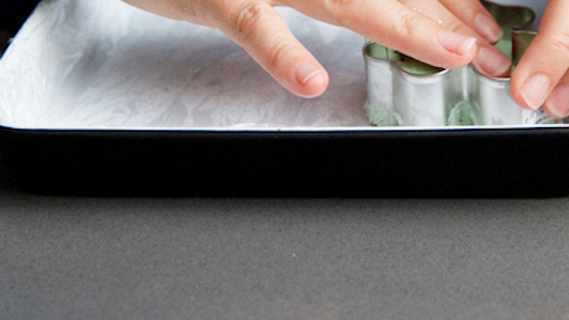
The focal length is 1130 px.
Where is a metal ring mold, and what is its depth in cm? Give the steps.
Pixel: (448, 86)
Endpoints: (366, 100), (525, 50)
Span in the image = sqrt((525 - 366)^2 + (100 - 50)^2) = 167 px
Actual span: about 6.4 cm
Distance from the camera = focal length * actual span / span in the image = 1130 * 6.4 / 167 = 43.3 cm
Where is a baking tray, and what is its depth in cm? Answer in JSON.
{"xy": [258, 133], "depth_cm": 37.8}
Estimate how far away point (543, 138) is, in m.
0.378
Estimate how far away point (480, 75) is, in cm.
42.7
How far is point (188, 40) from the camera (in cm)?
50.9
